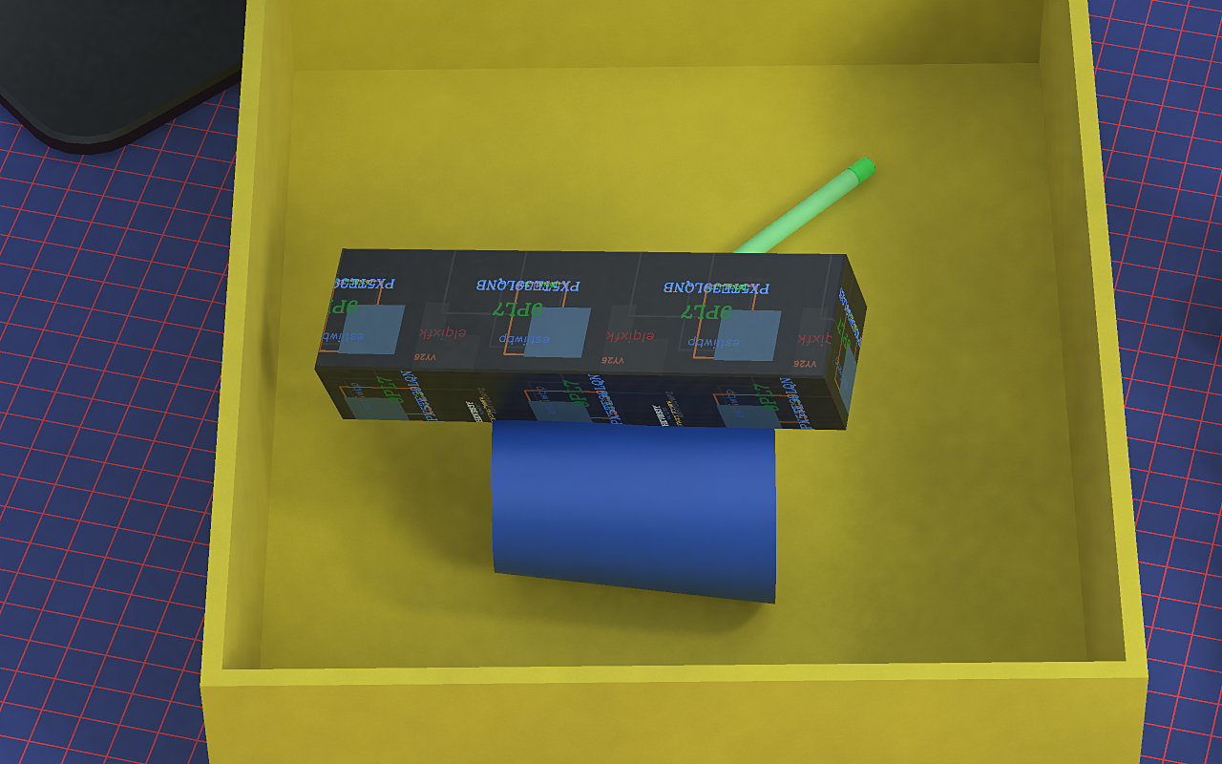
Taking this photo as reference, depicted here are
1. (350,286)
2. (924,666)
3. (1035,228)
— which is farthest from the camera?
(1035,228)

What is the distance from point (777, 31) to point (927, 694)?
1.330 ft

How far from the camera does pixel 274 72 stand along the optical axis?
1849 millimetres

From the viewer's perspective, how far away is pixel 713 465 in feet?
5.64

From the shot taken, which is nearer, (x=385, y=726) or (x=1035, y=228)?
(x=385, y=726)

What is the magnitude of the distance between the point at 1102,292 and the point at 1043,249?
0.17m

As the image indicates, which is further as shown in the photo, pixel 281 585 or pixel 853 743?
pixel 281 585

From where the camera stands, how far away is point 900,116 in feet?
6.33

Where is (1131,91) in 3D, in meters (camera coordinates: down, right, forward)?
(-0.112, 0.200, 1.941)

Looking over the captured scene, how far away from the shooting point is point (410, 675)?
5.262 feet

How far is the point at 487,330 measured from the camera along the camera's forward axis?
172.6cm

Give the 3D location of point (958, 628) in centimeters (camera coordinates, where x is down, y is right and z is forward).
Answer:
(8.6, 12.1, 176.3)

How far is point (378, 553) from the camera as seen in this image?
179.0 centimetres

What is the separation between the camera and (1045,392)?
1.83m

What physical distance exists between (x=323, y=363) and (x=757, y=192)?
0.24 m

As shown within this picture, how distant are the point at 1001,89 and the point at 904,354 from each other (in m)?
0.14

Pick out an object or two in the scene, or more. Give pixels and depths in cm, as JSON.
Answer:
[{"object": "box", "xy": [594, 337], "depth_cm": 171.3}]

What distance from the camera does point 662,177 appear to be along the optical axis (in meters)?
1.91
